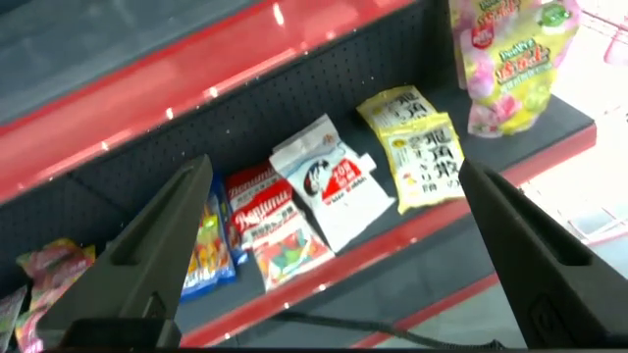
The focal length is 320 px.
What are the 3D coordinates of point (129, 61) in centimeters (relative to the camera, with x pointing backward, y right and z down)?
(-20.7, -11.8, -8.0)

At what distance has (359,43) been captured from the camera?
0.588m

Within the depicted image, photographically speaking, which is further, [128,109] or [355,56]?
[355,56]

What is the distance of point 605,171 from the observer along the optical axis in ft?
2.988

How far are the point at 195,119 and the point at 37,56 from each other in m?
0.308

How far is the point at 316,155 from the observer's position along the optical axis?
23.28 inches

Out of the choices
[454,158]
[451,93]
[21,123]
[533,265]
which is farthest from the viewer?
[451,93]

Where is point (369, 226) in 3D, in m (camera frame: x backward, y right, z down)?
(-0.535, 0.092, 0.068)

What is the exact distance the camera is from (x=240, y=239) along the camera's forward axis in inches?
22.82

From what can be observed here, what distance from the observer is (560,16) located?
46.4 cm

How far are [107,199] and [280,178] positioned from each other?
339 millimetres

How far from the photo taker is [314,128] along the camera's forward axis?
2.005ft

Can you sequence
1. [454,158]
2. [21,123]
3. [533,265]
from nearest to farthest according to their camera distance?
[533,265] < [21,123] < [454,158]

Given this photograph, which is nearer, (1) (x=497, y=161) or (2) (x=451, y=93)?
(1) (x=497, y=161)

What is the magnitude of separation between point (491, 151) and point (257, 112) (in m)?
0.424

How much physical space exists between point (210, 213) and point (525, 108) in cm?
57.6

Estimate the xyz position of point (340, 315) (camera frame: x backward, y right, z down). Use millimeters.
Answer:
(-832, 68, 333)

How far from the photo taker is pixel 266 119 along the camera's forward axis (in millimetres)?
627

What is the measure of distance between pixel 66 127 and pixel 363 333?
76.5 centimetres

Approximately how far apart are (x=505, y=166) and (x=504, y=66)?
16.3 centimetres

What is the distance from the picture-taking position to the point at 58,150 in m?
0.214

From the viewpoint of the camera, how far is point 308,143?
0.604 m

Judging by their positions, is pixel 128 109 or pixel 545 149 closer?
pixel 128 109
